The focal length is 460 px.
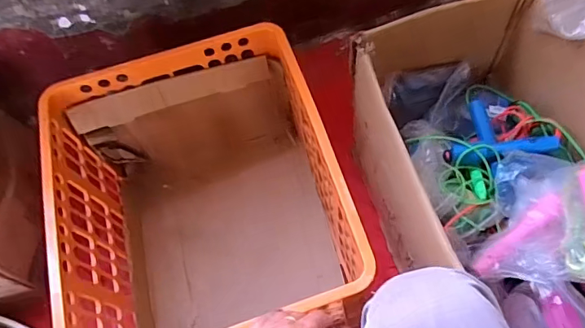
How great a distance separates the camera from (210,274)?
875 mm

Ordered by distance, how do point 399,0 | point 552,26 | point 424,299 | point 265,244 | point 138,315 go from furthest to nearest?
point 399,0
point 265,244
point 138,315
point 552,26
point 424,299

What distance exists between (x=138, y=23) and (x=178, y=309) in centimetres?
55.9

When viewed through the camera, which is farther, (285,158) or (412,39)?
(285,158)

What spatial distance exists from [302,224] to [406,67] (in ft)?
1.22

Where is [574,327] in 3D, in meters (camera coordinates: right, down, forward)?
(0.374, 0.217, 0.568)

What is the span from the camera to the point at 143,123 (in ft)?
2.79

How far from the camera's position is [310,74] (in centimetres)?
114.5

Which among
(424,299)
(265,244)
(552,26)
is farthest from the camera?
(265,244)

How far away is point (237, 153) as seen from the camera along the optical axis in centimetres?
97.0

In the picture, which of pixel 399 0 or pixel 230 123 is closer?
pixel 230 123

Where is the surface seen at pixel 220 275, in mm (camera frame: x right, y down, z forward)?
(-134, 212, 875)

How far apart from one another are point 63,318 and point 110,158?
37.3cm

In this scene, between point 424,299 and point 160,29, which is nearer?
point 424,299

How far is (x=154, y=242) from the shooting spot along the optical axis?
0.90 metres

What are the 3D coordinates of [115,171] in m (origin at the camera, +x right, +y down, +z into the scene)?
(-0.338, 0.015, 0.920)

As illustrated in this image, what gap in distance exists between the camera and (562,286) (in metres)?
0.58

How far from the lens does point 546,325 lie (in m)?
0.59

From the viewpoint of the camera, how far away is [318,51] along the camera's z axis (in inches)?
44.77

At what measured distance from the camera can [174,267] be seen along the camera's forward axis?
875 mm

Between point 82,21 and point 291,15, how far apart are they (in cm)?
42.1

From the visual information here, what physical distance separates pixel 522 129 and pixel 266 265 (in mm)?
523

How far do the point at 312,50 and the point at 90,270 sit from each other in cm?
70.7
